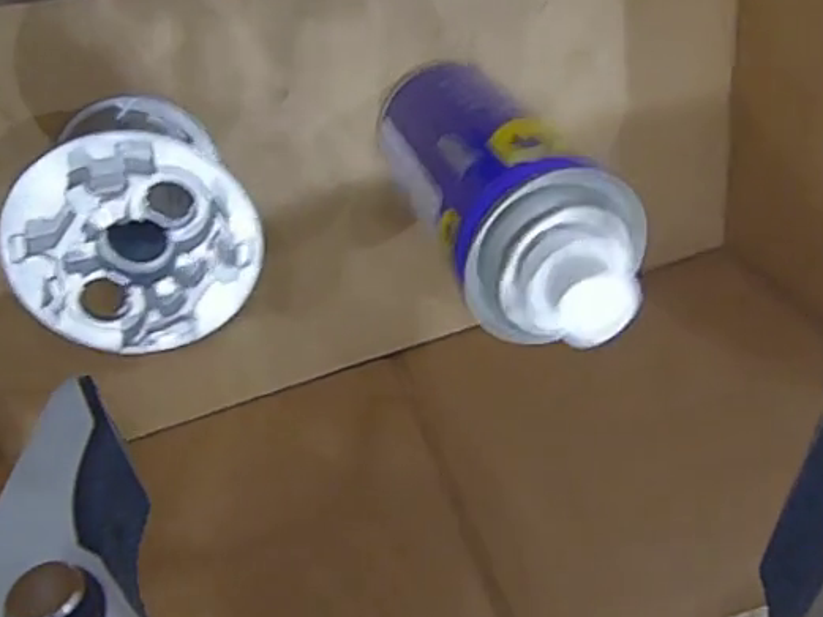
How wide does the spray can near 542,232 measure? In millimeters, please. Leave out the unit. 39
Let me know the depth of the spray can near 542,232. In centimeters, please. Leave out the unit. 16.6
